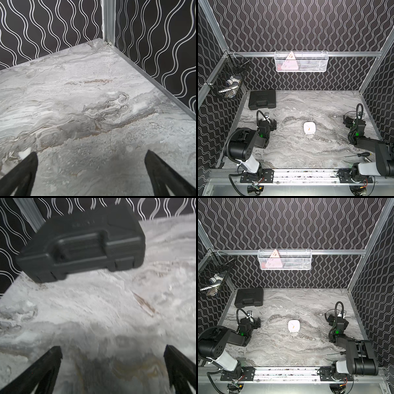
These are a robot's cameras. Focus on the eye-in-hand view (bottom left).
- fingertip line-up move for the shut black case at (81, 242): 0.062 m left; 0.071 m up
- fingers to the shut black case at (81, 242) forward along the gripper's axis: 0.164 m
